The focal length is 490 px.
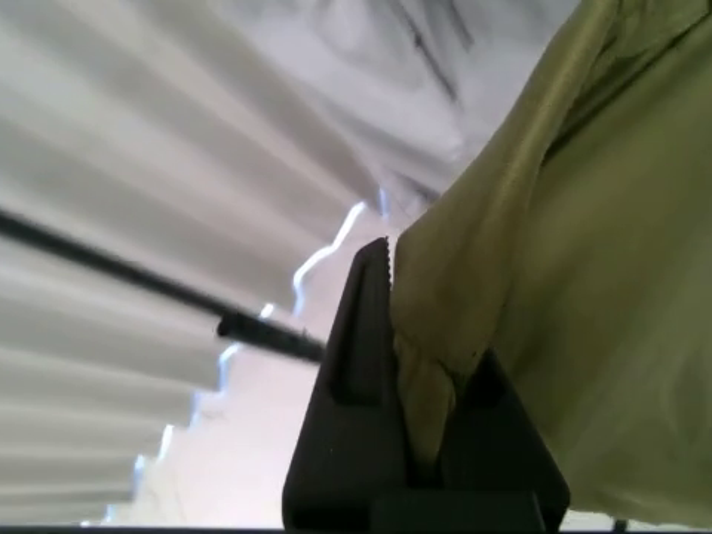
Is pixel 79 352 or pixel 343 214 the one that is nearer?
pixel 79 352

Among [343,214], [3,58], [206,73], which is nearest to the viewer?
[3,58]

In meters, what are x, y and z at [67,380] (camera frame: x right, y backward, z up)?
(-0.777, -1.282, -0.306)

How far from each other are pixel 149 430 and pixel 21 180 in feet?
3.214

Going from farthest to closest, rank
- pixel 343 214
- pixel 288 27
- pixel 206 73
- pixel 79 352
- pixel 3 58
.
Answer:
pixel 343 214 > pixel 79 352 > pixel 206 73 > pixel 3 58 > pixel 288 27

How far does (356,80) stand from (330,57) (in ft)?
0.140

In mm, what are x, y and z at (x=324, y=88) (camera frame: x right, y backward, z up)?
(-38, -581, 216)

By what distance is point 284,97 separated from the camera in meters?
1.137

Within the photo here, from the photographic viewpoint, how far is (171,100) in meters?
1.005

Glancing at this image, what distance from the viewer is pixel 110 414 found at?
1.434m

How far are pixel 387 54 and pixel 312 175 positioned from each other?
2.747 feet

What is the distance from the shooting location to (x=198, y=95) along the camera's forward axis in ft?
3.375

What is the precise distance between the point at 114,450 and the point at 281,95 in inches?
49.17

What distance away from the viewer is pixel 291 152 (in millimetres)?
1252

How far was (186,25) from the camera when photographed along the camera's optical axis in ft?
3.059

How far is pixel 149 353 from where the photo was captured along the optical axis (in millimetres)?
1432

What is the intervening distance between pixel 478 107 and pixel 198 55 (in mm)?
662

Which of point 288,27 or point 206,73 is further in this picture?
point 206,73

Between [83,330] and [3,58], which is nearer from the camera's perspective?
[3,58]

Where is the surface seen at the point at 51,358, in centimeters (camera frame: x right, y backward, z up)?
(-77.9, -121.6, -23.4)

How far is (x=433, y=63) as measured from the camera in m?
0.523

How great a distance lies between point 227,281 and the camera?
1365mm

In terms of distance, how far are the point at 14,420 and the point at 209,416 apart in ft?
1.833
